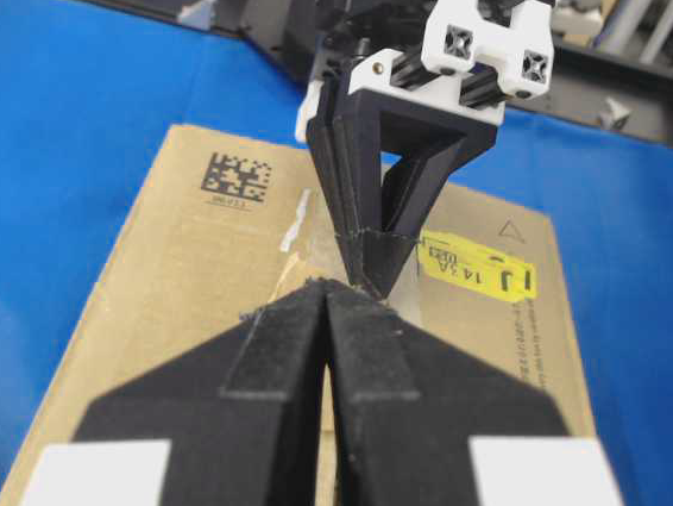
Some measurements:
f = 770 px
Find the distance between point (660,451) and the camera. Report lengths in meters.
0.455 m
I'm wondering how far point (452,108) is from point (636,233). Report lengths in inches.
14.5 in
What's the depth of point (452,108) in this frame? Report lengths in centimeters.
30.7 cm
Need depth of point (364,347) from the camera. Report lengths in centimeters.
10.0 cm
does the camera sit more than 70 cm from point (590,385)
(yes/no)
no
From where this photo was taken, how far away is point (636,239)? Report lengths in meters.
0.612 m
